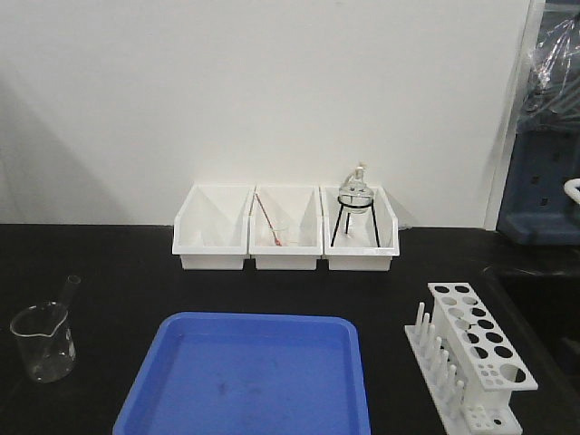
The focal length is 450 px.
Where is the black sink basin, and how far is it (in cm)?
(538, 312), 41.5 cm
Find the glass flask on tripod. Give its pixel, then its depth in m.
(356, 196), 1.005 m
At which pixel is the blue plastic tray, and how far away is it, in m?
(199, 361), 0.726 m
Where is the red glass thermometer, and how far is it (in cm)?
(275, 238), 104.6 cm
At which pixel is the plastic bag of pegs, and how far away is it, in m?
(552, 104), 0.920 m
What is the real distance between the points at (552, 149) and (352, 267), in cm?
54.5
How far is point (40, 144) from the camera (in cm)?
107.2
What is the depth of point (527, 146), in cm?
102.0
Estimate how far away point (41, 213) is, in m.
1.148
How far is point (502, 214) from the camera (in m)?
1.095
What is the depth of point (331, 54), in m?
0.977
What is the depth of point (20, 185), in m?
1.113
